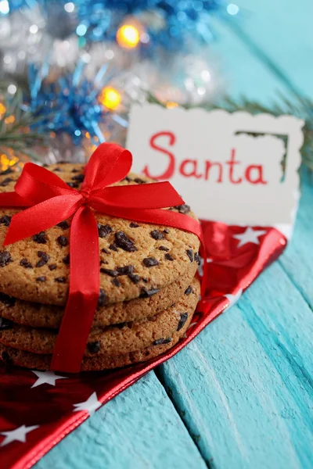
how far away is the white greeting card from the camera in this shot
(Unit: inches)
approximately 14.8 in
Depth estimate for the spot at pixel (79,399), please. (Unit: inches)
approximately 10.8 in
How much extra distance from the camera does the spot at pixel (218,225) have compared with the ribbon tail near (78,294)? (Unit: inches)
approximately 3.8 in
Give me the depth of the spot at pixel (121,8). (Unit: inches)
approximately 18.4 in
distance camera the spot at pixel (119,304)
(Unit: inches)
approximately 11.0 in
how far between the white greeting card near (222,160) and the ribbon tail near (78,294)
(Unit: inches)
approximately 5.3 in
